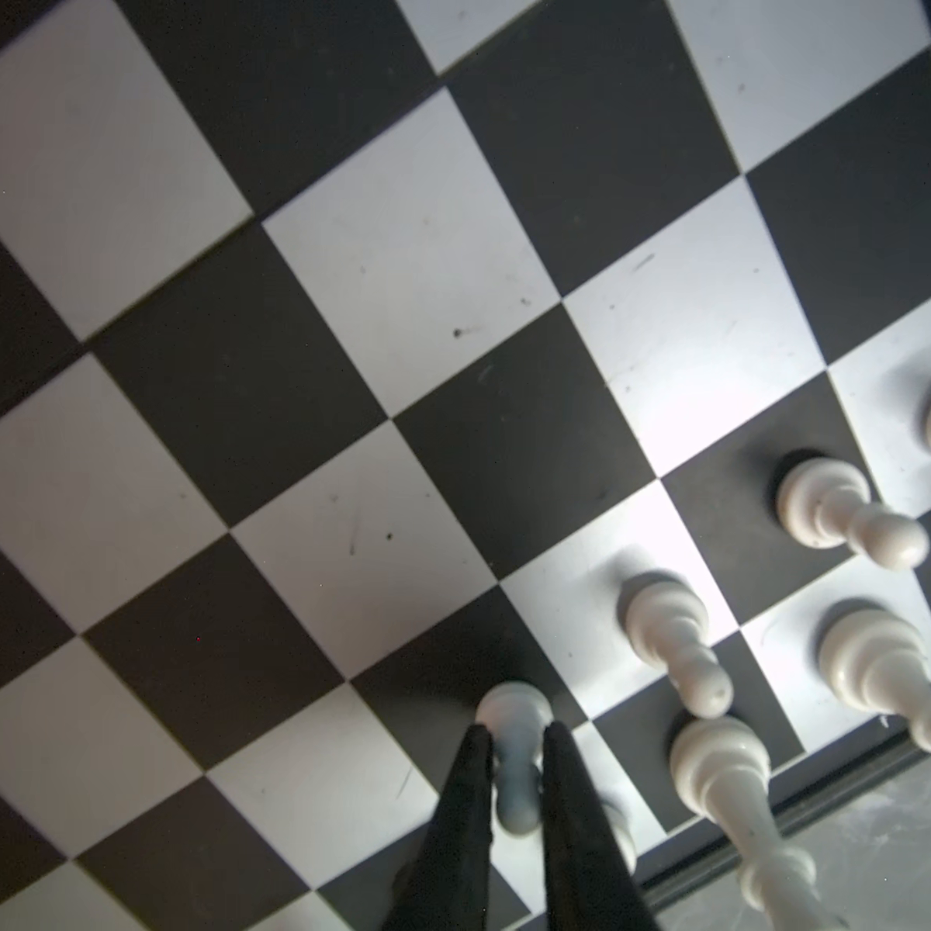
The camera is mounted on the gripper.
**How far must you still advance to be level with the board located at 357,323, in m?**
Approx. 0.028 m.

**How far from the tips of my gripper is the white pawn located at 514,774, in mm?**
Close to 6 mm.

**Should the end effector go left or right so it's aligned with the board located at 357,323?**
I'd say left.

